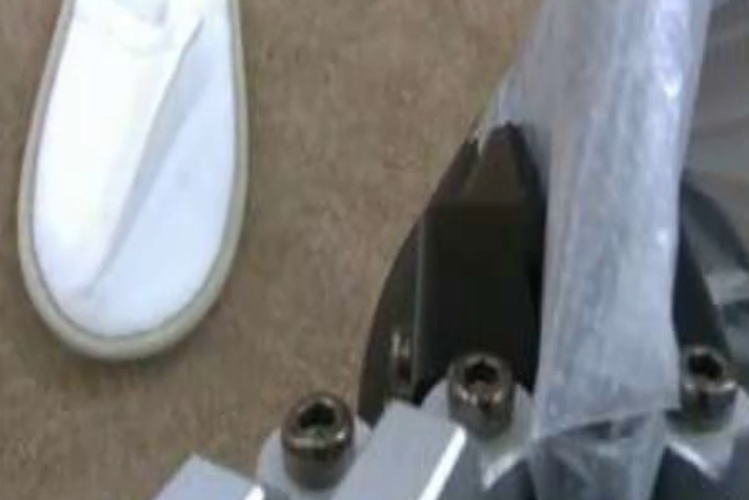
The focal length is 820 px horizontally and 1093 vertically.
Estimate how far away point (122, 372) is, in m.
0.403
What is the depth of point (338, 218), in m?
0.465
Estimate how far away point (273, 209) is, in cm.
45.5
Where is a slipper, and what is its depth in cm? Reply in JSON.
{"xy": [129, 214], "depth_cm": 40.9}
